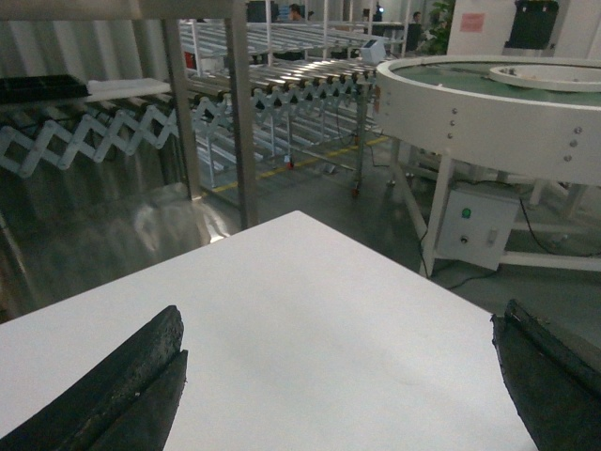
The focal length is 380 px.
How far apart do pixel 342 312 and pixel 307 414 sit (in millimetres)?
150

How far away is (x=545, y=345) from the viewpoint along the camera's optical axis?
0.084m

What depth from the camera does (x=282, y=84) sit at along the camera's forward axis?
1.943 meters

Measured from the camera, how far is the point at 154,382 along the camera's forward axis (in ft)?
0.266

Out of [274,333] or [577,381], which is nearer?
[577,381]

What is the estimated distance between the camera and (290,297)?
0.506 metres

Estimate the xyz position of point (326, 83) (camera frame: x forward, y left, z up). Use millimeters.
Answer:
(2163, -97, 869)

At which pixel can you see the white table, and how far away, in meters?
(283, 272), 0.553 meters

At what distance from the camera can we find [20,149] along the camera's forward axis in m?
1.235

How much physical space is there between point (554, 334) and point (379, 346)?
0.361 metres

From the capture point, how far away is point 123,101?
140.4 cm

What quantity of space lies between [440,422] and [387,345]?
0.101m

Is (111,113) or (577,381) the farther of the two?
(111,113)

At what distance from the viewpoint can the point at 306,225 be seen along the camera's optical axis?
67.7 centimetres

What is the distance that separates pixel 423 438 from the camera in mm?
334

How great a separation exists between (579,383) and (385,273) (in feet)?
1.558

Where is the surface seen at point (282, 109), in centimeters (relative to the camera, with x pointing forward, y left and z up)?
(195.6, 14.0, 64.9)

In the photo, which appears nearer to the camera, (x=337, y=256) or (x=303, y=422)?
(x=303, y=422)
